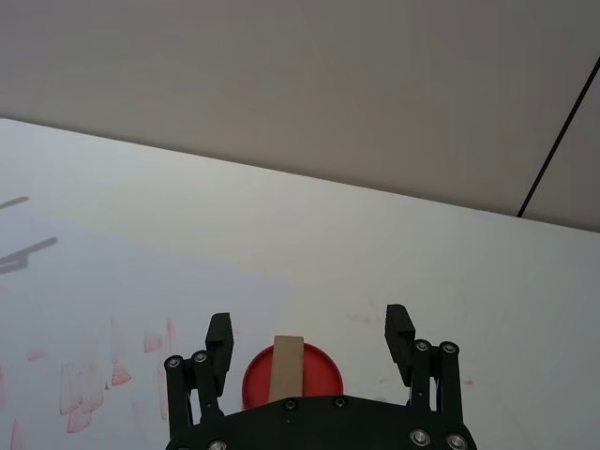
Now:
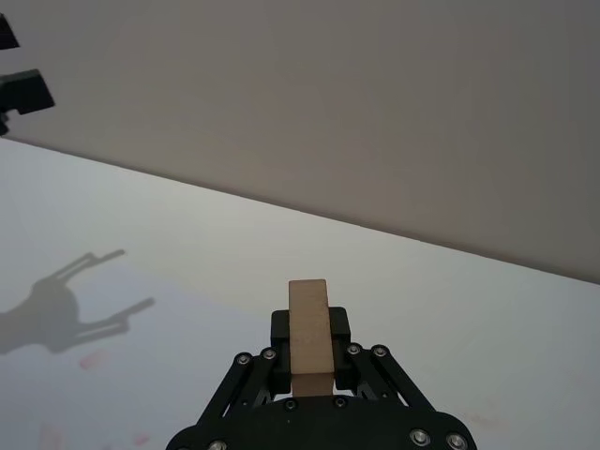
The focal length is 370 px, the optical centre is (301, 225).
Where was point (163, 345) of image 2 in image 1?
[66, 276]
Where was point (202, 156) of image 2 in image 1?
[113, 108]
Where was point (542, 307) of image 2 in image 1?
[430, 229]
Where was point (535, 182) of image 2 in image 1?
[422, 117]
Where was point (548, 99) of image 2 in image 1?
[424, 36]
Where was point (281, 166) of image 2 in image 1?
[193, 114]
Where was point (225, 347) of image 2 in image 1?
[129, 274]
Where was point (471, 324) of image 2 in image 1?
[366, 245]
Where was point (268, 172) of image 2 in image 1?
[181, 121]
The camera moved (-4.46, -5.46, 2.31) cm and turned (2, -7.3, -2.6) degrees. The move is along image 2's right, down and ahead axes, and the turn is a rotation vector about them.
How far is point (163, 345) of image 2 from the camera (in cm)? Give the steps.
In image 1: (66, 276)
Lens distortion: small
Without the rotation = (66, 276) rotated by (-2, 7.3, 2.6) degrees = (124, 276)
Shift in y = 276 - 345 = -69 px
Pixels from centre = 276 - 225 = 51 px
Depth = (focal length × move down - pixels from centre × move ahead) / shift = (370 × (-5.46) - 51 × 2.31) / (-69) = (-2020.2 - 117.81) / (-69) = -2138.01 / (-69) = 31.0 cm
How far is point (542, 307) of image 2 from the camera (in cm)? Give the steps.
In image 1: (430, 229)
Lens distortion: small
Without the rotation = (430, 229) rotated by (-2, 7.3, 2.6) degrees = (485, 250)
Shift in x = 485 - 542 = -57 px
Pixels from centre = 485 - 301 = 184 px
Depth = (focal length × move right - pixels from centre × move ahead) / shift = (370 × (-4.46) - 184 × 2.31) / (-57) = (-1650.2 - 425.04) / (-57) = -2075.24 / (-57) = 36.4 cm
